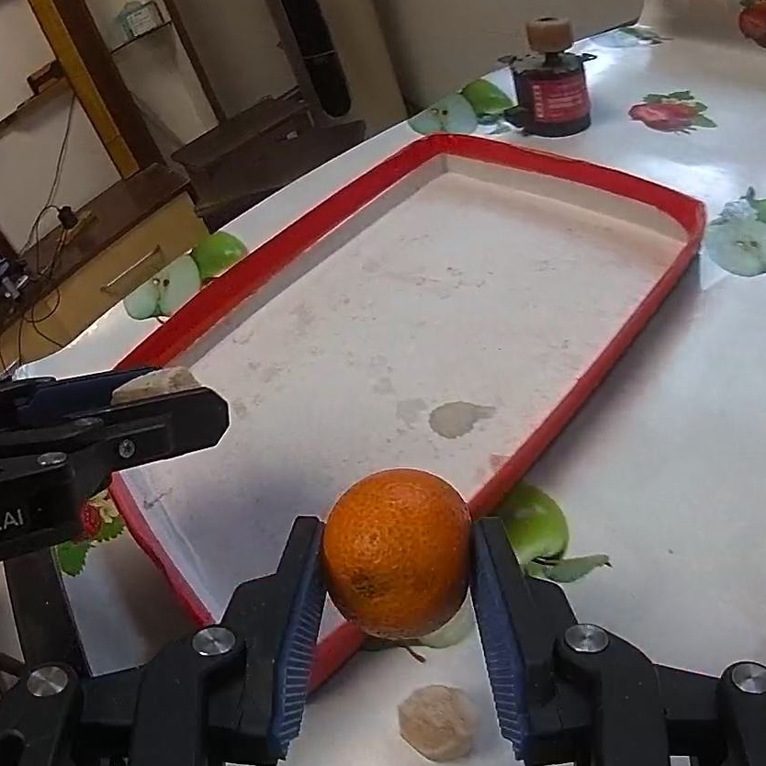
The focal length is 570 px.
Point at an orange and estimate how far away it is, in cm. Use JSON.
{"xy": [397, 536], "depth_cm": 10.7}
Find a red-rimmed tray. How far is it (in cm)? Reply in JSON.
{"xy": [437, 317], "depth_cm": 28.6}
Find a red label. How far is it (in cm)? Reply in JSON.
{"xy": [555, 97], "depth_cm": 36.6}
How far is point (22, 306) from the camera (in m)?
1.462
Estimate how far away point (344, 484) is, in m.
0.235
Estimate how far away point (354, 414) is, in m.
0.259
